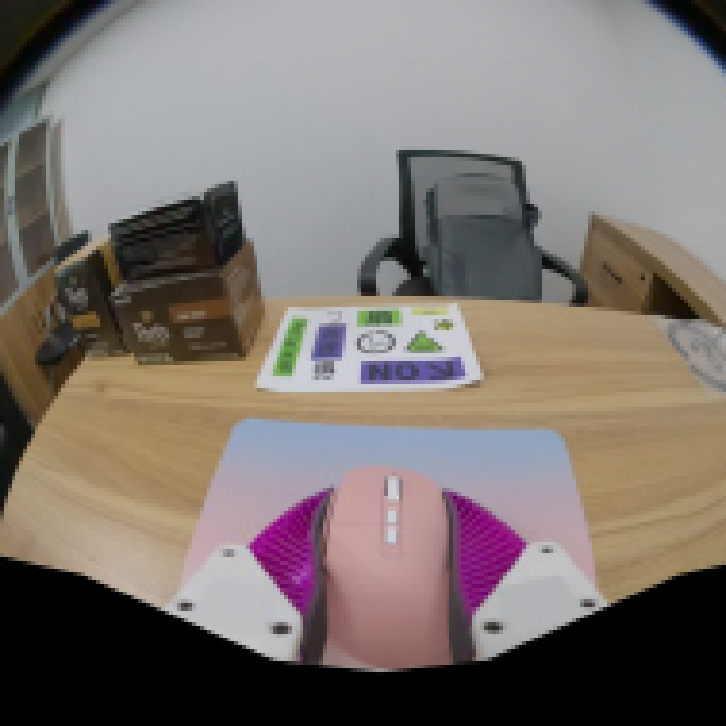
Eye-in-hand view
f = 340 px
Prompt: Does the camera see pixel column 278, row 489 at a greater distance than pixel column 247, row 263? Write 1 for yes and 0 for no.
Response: 0

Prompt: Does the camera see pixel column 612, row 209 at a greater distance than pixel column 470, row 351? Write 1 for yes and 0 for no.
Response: 1

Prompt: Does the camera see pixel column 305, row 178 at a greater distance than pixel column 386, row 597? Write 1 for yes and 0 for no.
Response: 1

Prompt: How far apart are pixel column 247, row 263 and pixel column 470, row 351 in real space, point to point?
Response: 24.8 centimeters

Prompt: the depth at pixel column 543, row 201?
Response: 123.0 centimeters

